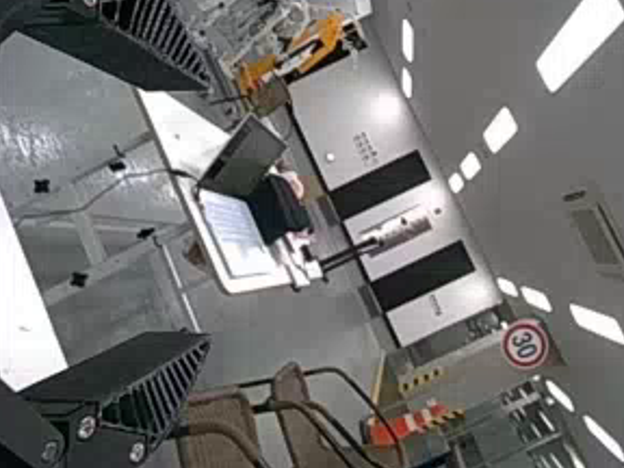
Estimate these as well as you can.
**How much is the width of the round red-bordered sign @ (x=525, y=343)? Report lengths in m. Use a full sentence.**
From the image, the width of the round red-bordered sign @ (x=525, y=343) is estimated at 0.47 metres.

